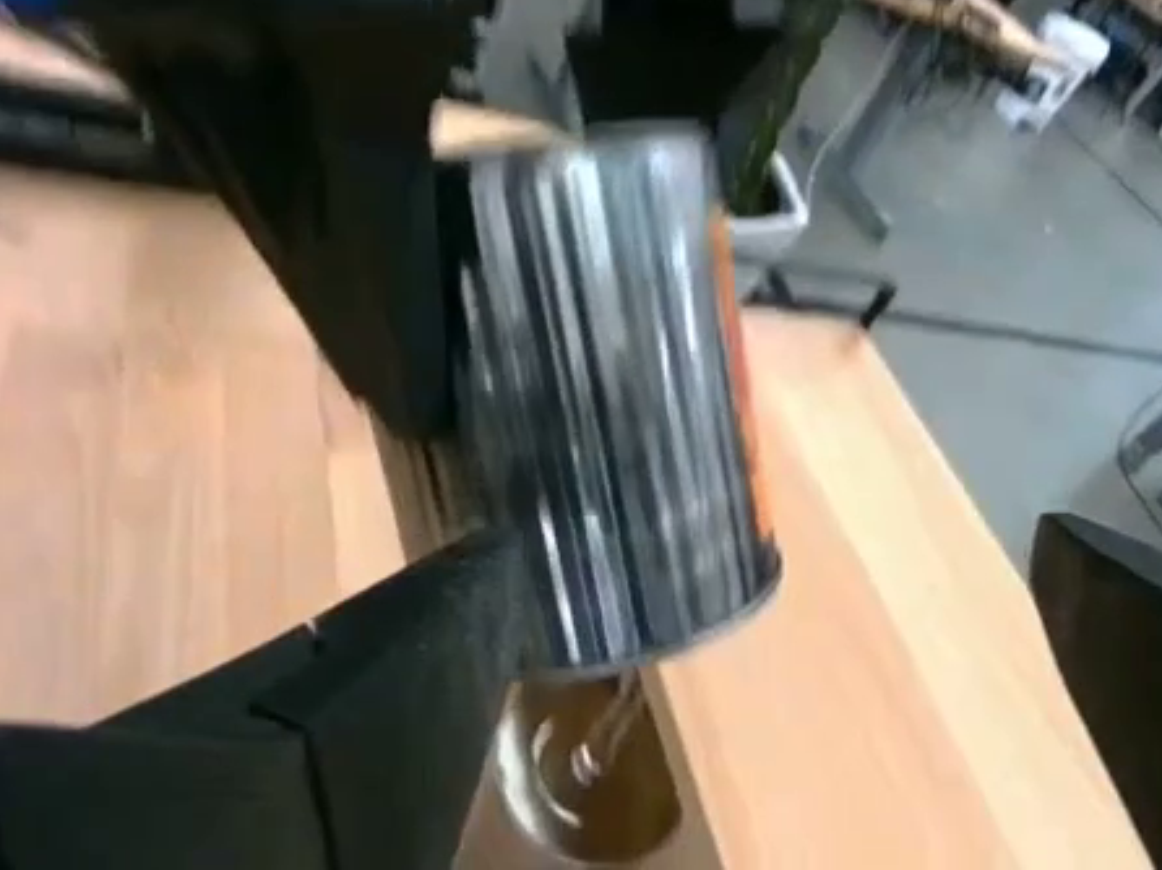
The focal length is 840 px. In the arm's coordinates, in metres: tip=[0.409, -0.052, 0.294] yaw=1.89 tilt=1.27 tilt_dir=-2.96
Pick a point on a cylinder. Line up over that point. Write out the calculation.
Cylinder: pixel (616, 402)
Going straight down, the gripper lands: below the picture
Gap right in the picture ≈ -0.020 m
Gap up in the picture ≈ 0.036 m
Picture right, in the arm's axes = (cos(yaw), sin(yaw)) = (cos(1.89), sin(1.89)) = (-0.314, 0.949)
Picture up, in the arm's axes = (-sin(yaw), cos(yaw)) = (-0.949, -0.314)
Move = gap right * picture right + gap up * picture up = -0.020 * (-0.314, 0.949) + 0.036 * (-0.949, -0.314) = (-0.028, -0.030) m
Goal = tip + move = (0.409, -0.052) + (-0.028, -0.030) = (0.381, -0.082) m
Length of the move = sqrt((-0.028)^2 + (-0.030)^2) = 0.041 m
Lined up before the move (within 0.02 m)? 0.041 >= 0.02, so no
